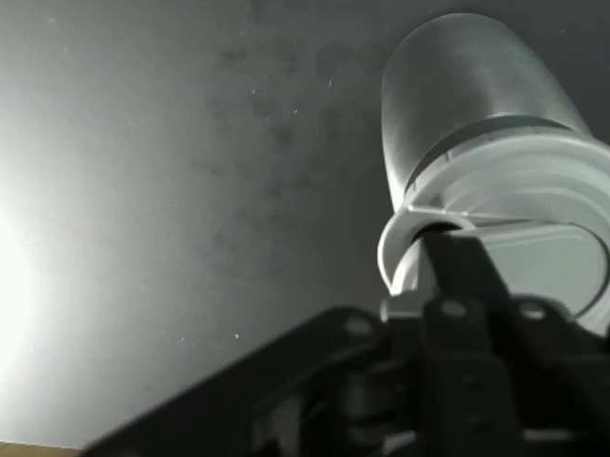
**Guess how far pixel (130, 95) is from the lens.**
45.9 centimeters

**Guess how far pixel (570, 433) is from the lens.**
9.8 centimeters

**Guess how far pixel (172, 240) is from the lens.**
50.4 centimeters

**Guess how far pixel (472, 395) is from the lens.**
9.5 centimeters

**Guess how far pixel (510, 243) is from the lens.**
20.6 centimeters

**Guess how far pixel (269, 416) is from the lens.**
9.9 centimeters

